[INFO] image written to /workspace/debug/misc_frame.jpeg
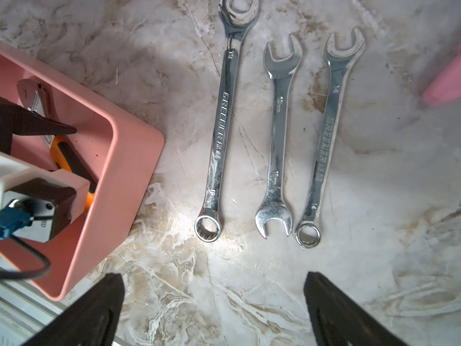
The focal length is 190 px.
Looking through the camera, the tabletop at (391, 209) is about 17.9 centimetres away.
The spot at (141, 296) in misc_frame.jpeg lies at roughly 23.6 centimetres from the camera.
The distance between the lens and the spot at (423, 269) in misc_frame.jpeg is 17.9 centimetres.
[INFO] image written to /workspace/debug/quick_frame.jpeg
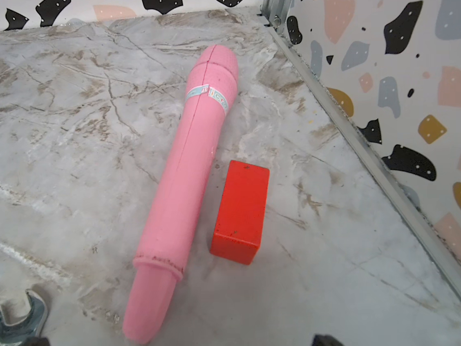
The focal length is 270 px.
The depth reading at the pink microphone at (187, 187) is 17.5 centimetres.
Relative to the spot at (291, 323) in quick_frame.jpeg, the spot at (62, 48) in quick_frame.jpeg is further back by 13.3 centimetres.
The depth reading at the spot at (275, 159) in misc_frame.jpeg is 18.8 centimetres.
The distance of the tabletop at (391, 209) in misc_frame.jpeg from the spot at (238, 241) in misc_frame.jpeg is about 13.9 centimetres.
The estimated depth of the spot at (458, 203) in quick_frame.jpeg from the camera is 27.1 centimetres.
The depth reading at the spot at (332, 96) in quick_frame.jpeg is 39.2 centimetres.
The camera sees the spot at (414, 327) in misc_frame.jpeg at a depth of 18.6 centimetres.
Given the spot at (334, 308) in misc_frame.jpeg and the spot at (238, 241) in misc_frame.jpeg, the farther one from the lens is the spot at (238, 241) in misc_frame.jpeg.
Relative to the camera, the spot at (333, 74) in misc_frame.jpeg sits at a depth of 17.2 centimetres.
